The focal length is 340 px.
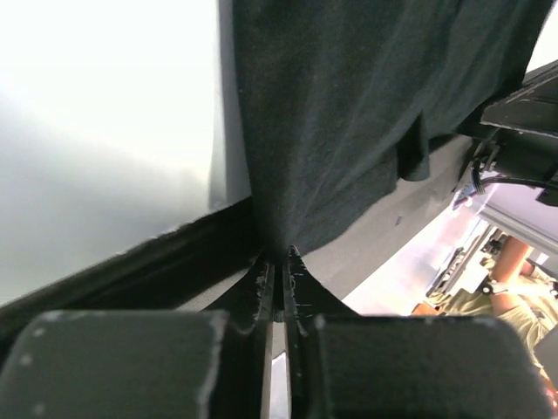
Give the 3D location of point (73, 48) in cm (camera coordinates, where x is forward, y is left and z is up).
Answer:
(6.6, 4.0, 3.0)

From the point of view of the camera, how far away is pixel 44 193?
2.95 inches

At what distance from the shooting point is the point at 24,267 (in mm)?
81

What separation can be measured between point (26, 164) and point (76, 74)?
0.021m

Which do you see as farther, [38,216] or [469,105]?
[469,105]

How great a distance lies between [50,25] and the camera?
6.2 cm

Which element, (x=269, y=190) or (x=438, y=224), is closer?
(x=269, y=190)

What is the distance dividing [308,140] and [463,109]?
0.594 feet

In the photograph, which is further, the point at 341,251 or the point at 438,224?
the point at 438,224

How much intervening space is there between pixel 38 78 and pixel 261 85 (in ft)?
0.183

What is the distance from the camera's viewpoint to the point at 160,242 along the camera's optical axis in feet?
0.355

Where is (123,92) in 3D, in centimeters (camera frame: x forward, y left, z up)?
(7.7, 3.5, 2.5)

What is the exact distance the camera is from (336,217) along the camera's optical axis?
0.192 m

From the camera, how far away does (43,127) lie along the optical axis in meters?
0.069

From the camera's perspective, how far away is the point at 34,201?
74mm

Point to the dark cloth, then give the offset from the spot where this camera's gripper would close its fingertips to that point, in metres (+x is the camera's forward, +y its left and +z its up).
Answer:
(349, 114), offset (-0.008, -0.031, 0.055)

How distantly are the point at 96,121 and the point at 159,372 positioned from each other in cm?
6.3

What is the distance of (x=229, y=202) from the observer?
12.2 centimetres
